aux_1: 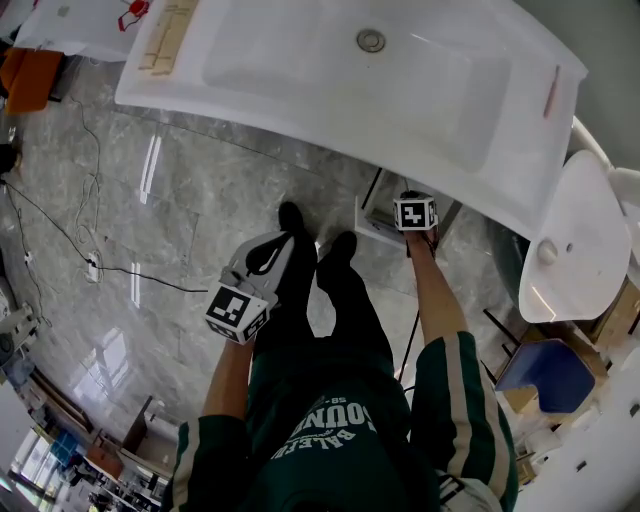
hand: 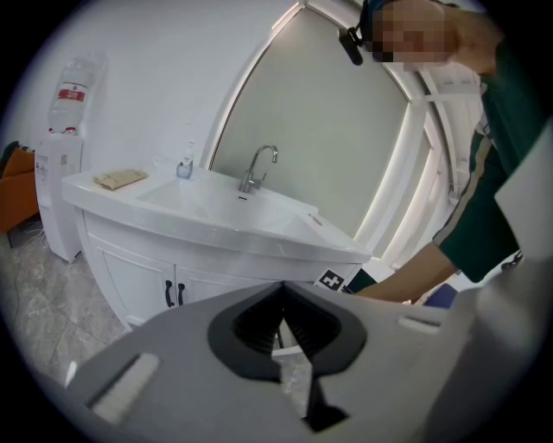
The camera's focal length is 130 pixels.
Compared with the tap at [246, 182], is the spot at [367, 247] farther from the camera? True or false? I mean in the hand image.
True

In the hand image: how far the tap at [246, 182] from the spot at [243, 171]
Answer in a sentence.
As the crow flies, the tap at [246, 182] to the spot at [243, 171] is 0.216 m.

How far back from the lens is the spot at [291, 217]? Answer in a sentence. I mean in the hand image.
The picture puts the spot at [291, 217] at a depth of 0.704 m.

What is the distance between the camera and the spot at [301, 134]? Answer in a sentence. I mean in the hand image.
The depth of the spot at [301, 134] is 0.773 m.

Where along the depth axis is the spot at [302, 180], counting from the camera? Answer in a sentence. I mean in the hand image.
Measured from the camera, the spot at [302, 180] is 0.911 m away.

